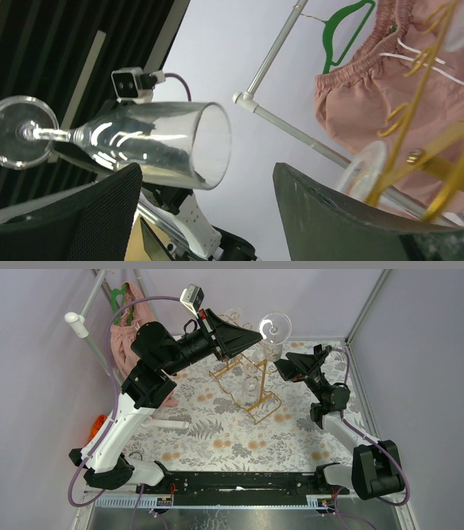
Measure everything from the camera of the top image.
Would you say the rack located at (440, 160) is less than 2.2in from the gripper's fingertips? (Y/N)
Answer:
N
